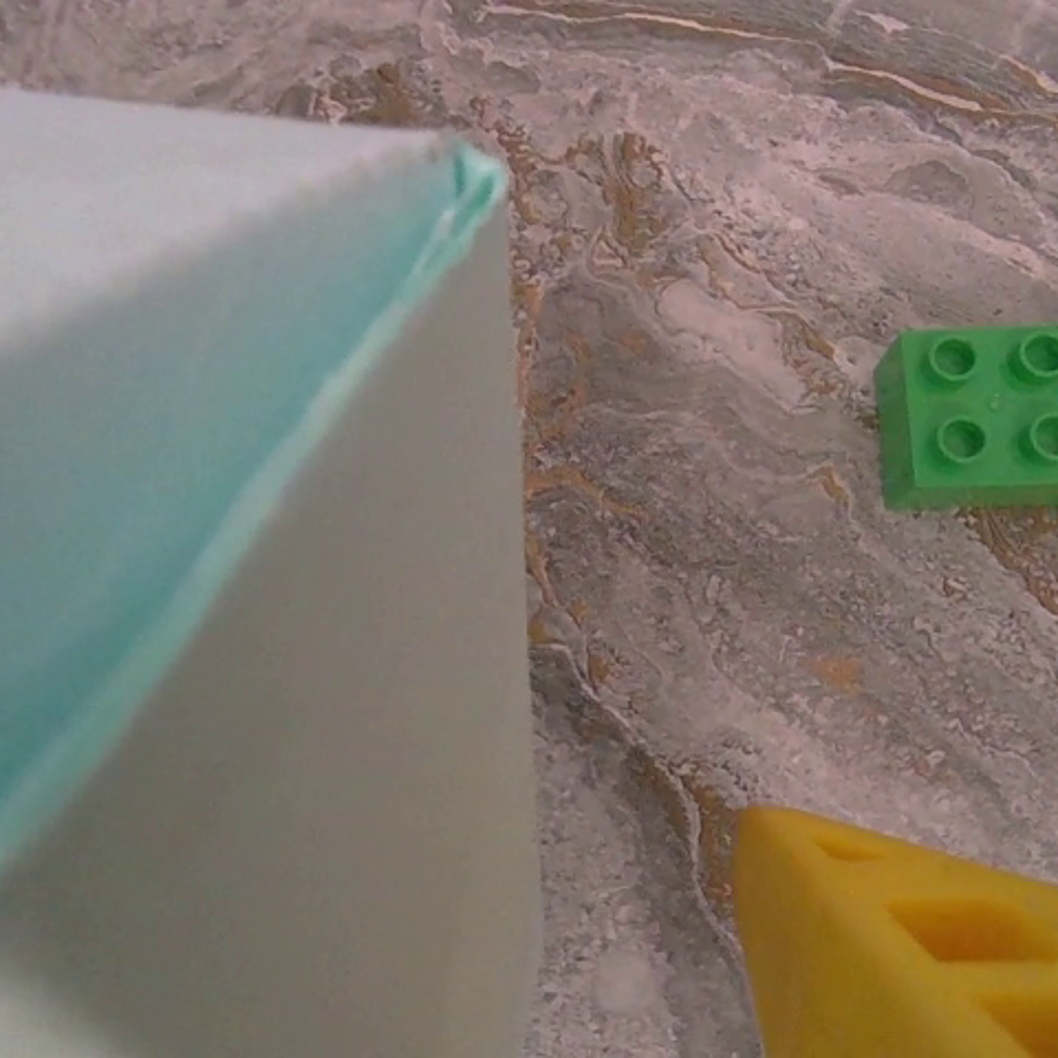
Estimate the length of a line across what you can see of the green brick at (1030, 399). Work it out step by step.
Real size ≈ 3.5 cm
Endpoints: (1027, 324), (1035, 505)
Size in the image = √((1035 − 1027)² + (505 − 324)²) = 181 px
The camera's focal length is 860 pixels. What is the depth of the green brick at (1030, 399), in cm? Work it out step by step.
Distance = focal length × real size / size in the image = 860 × 3.5 / 181 = 16.6 cm
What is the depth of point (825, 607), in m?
0.177
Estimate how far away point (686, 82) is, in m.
0.207
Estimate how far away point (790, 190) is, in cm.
19.7
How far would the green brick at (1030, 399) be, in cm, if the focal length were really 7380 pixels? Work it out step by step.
Distance = focal length × real size / size in the image = 7380 × 3.5 / 181 = 142.7 cm
